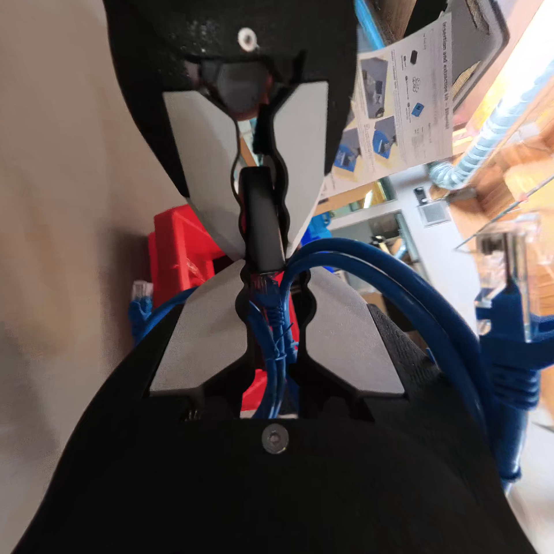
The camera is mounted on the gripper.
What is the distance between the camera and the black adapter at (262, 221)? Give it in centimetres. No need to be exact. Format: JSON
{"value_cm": 12}
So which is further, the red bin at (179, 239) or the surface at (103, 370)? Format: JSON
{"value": "red bin at (179, 239)"}
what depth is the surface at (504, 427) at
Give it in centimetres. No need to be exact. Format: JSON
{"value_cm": 6}
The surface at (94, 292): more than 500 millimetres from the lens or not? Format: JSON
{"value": false}
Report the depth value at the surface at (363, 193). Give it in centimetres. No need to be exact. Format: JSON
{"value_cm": 64}
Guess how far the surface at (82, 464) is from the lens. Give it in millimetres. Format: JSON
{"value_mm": 49}
